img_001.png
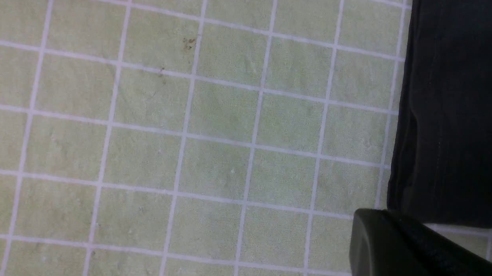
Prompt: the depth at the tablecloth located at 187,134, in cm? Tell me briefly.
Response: Approximately 23.5 cm.

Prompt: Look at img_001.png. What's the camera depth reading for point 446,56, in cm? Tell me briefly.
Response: The depth is 25.5 cm.

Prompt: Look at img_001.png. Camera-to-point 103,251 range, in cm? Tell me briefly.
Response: Looks like 22.6 cm.

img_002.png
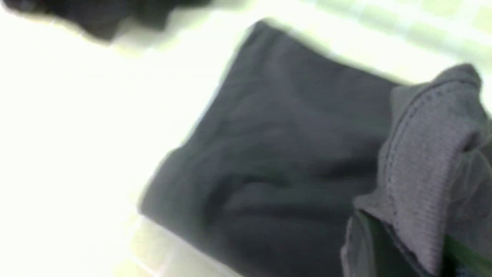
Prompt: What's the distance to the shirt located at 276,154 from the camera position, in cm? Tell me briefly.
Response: I'd estimate 32.2 cm.

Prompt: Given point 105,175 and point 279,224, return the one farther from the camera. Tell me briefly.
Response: That would be point 105,175.

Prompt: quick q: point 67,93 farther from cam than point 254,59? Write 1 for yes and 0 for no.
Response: 1

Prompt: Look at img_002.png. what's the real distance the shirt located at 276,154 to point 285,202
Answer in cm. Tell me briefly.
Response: I'd say 4.5 cm.

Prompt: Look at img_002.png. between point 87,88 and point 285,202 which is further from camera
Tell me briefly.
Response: Point 87,88, I'd say.

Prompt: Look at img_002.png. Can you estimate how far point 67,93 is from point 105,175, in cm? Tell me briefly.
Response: Estimated: 11.8 cm.

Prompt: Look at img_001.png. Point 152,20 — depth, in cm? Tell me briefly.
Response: Around 23.5 cm.

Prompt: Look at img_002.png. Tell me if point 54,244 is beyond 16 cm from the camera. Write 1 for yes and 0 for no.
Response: 1

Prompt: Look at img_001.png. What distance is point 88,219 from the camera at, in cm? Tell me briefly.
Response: Estimated at 22.6 cm.

